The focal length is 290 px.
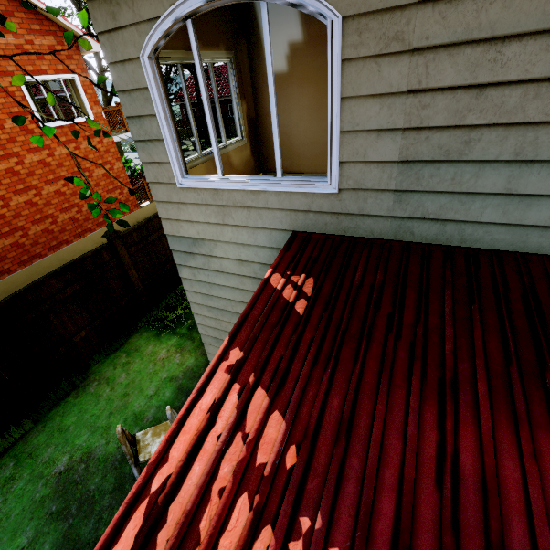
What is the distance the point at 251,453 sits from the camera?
5.52ft

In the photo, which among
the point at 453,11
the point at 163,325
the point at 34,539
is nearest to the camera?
the point at 453,11

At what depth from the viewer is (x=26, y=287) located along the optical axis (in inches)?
209

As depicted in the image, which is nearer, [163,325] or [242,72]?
[242,72]

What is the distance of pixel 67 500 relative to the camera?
4497mm

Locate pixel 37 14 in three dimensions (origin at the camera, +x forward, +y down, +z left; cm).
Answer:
(893, -796, 725)

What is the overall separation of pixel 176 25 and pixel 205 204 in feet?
5.54

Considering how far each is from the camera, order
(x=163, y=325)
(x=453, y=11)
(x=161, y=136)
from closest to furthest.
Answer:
(x=453, y=11) < (x=161, y=136) < (x=163, y=325)

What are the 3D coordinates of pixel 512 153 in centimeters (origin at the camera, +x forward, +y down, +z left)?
(218, -90, -174)

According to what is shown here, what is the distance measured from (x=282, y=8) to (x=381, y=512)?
249 inches

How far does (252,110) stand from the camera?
18.6ft

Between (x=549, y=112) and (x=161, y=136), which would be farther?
(x=161, y=136)

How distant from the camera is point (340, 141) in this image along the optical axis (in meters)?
2.61

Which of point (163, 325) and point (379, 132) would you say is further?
point (163, 325)

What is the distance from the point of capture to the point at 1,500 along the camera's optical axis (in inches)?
181

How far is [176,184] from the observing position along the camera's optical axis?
3602 millimetres

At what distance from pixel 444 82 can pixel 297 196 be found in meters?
1.48

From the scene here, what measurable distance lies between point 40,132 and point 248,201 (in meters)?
10.2

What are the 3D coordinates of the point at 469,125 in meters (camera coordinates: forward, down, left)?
(2.20, -1.11, -1.44)

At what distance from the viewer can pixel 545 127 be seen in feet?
6.70

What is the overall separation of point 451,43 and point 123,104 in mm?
3202

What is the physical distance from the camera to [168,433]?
71.7 inches

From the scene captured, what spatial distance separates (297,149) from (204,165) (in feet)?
6.92
